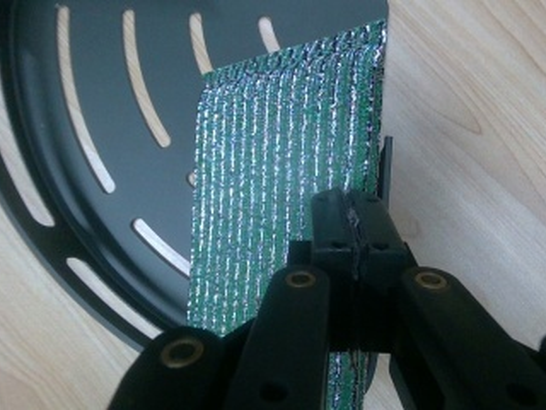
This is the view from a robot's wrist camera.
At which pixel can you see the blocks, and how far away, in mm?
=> can't see any blocks
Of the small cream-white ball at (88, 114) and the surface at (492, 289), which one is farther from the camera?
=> no small cream-white ball visible
